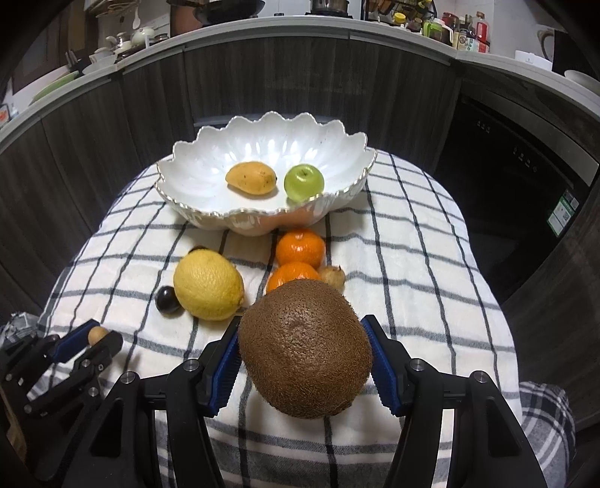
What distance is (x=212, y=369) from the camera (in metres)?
0.07

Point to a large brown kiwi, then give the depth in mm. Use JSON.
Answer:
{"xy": [305, 347], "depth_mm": 77}

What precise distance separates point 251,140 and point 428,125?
27.25 inches

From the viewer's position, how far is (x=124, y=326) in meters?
0.17

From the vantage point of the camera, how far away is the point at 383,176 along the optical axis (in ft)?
1.15

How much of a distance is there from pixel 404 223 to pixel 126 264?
0.35 metres

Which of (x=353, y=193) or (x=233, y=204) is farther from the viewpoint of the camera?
(x=233, y=204)

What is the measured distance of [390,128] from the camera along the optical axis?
708mm

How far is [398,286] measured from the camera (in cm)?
21.6

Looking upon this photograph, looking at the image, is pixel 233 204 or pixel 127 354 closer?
pixel 127 354

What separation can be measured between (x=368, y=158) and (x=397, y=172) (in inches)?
5.53

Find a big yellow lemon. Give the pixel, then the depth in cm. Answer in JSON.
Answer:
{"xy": [208, 284], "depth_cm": 15.6}

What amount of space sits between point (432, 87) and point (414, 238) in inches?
27.77

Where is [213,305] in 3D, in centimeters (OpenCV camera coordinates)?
(-6.6, 3.4, 15.7)

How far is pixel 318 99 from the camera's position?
0.67 metres

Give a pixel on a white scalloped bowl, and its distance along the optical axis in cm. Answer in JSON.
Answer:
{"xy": [195, 176], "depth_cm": 30.0}

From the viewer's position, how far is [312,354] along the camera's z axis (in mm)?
76

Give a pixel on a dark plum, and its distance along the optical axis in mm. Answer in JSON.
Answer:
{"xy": [168, 299], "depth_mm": 174}

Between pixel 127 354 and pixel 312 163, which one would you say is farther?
pixel 312 163

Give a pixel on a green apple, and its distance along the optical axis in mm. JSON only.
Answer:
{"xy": [304, 183], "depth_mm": 249}

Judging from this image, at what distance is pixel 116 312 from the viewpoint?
0.583 ft

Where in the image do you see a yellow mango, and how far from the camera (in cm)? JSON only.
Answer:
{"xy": [250, 177], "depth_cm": 26.7}

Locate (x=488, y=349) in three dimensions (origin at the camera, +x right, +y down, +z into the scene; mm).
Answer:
(187, 92, 165)
